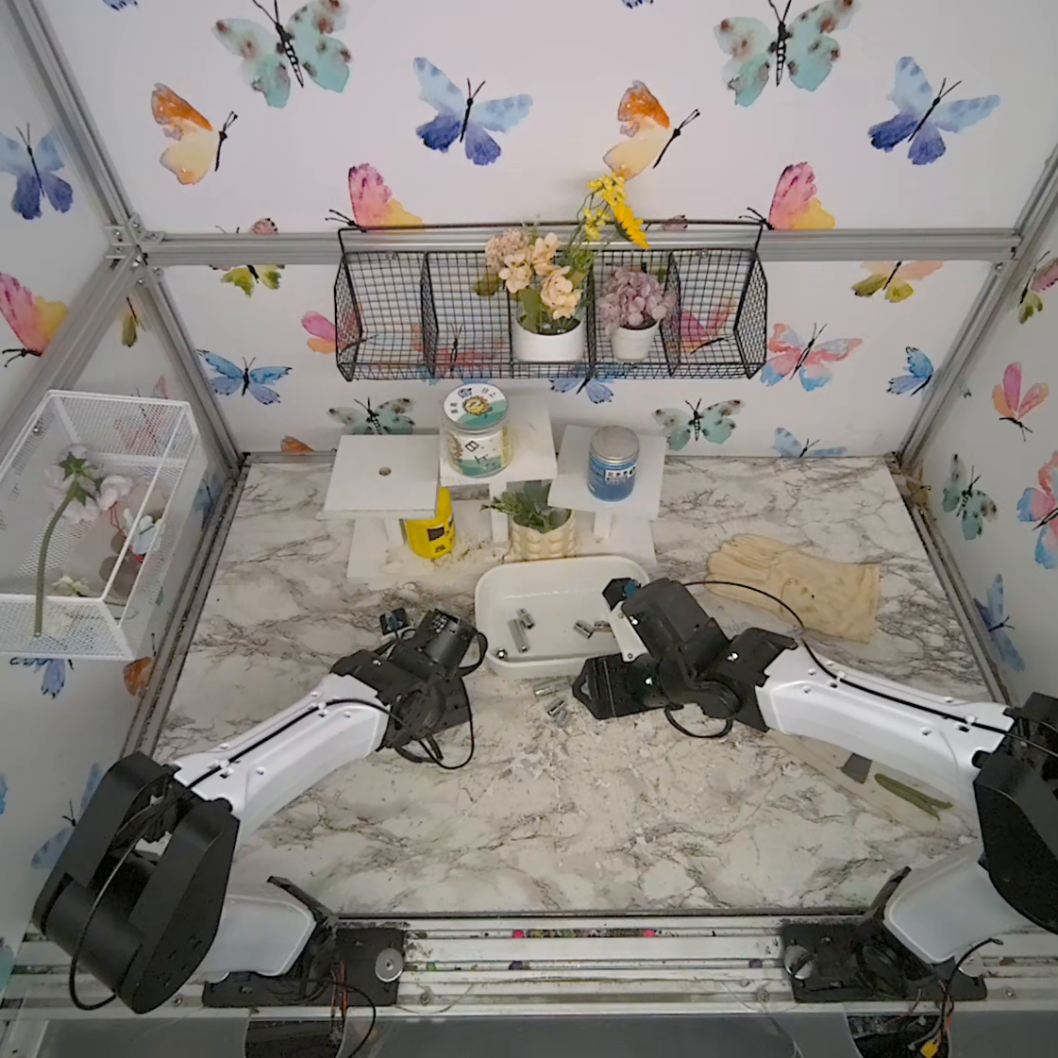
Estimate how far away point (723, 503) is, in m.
1.18
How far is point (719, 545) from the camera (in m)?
1.11
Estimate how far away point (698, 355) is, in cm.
111.8
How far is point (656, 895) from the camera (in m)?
0.80
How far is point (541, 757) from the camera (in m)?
0.91
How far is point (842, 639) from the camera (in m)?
1.00
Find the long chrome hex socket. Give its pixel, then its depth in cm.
(521, 625), 100.9 cm
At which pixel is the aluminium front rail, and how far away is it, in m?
(1052, 958), 0.769 m
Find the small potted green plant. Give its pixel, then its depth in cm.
(537, 531), 100.3 cm
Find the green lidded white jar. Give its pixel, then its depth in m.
(476, 414), 0.841 m
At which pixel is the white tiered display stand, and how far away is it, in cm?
(378, 482), 99.1 cm
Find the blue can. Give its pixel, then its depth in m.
(612, 456), 0.906 m
